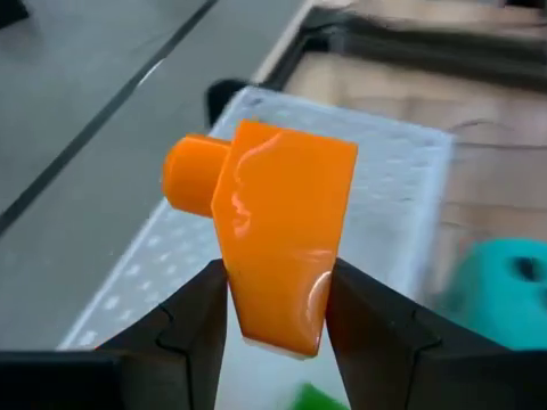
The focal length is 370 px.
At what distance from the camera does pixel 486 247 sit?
238 millimetres

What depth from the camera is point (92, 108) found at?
1744 mm

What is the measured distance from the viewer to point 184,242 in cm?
24.9

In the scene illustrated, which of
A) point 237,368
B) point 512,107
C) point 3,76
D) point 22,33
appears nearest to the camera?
point 237,368

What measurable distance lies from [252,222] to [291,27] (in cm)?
48.2

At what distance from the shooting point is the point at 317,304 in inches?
3.76

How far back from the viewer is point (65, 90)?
1832mm

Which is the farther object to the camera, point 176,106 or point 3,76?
point 3,76

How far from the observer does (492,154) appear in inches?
15.28

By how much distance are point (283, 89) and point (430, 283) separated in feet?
0.908

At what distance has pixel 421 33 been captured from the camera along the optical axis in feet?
1.595

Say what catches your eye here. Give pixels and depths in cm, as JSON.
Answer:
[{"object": "orange block", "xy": [282, 232], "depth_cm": 10.0}]

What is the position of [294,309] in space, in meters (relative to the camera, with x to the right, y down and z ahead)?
(0.005, 0.027, 0.095)

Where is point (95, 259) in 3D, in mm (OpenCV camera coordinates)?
(-644, 195, 1277)

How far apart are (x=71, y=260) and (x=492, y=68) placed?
133.8cm

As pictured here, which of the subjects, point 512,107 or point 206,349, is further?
point 512,107

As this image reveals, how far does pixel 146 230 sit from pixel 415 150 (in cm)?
17.9

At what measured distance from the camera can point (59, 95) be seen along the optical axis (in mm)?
1815
